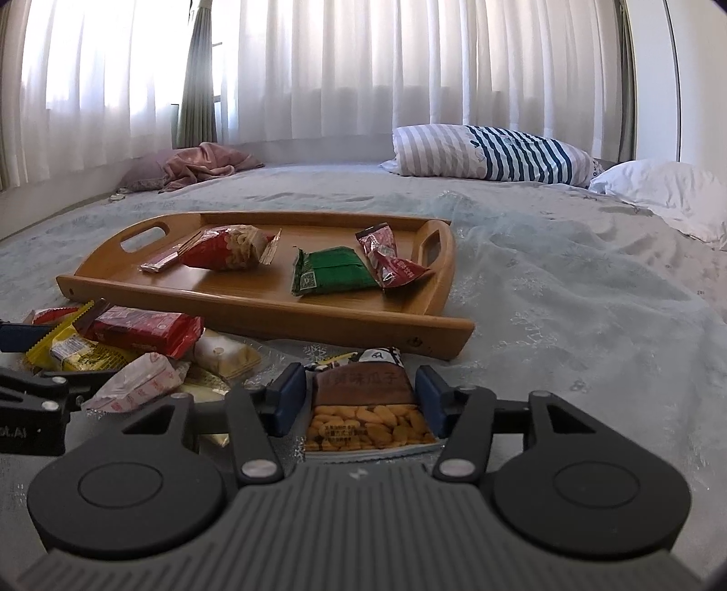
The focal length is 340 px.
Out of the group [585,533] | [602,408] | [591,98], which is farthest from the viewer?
[591,98]

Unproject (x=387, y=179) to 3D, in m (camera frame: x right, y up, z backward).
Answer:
(0.083, 0.333, -0.996)

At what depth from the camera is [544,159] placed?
1.137 m

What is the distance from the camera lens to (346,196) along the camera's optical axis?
2.219 ft

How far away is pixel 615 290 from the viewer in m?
0.264

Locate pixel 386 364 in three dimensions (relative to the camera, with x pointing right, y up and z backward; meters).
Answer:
(0.011, -0.033, -0.144)

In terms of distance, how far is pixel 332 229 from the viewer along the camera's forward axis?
410mm

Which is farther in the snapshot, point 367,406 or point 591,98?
point 591,98

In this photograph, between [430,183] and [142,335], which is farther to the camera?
[430,183]

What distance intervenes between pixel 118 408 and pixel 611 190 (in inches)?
53.89

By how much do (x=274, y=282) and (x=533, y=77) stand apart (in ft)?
5.748

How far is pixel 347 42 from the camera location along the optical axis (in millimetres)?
1376

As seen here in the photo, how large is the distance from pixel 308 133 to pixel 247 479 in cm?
178.3

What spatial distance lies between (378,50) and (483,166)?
2.839 ft

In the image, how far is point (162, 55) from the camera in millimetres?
1157

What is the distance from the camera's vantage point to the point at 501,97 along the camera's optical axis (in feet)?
4.546

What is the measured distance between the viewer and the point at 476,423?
0.243ft

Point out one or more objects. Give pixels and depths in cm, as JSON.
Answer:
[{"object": "red bar pack", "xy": [141, 330], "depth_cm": 14.3}, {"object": "brown seed pack", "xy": [364, 404], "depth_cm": 11.8}, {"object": "wooden tray", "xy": [254, 313], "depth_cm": 19.9}]
